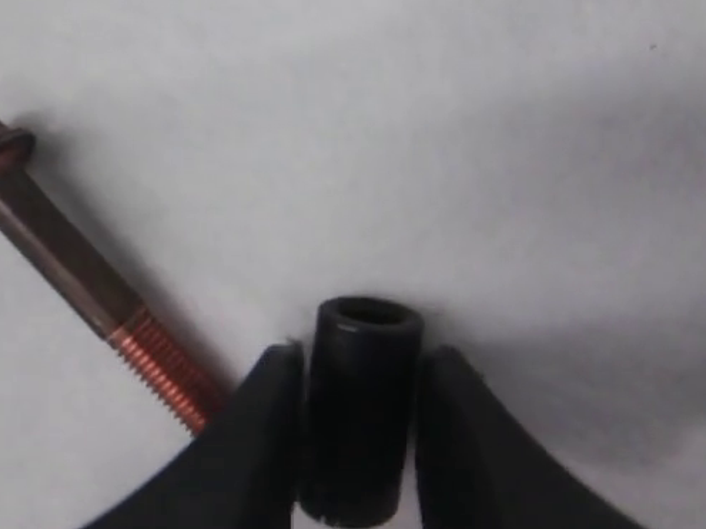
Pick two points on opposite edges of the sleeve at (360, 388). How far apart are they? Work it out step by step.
Actual span ≈ 3.6 cm
Endpoints: (342, 528), (373, 298)
Span in pixels = √((373 - 342)² + (528 - 298)²) = 232 px
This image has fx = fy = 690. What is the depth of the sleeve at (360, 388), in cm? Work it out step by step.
Depth = focal length × actual span / span in pixels = 690 × 3.6 / 232 = 10.7 cm
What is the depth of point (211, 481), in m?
0.07
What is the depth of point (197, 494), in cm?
7.2
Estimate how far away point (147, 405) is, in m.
0.13
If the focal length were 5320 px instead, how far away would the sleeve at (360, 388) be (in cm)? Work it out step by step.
Depth = focal length × actual span / span in pixels = 5320 × 3.6 / 232 = 82.6 cm
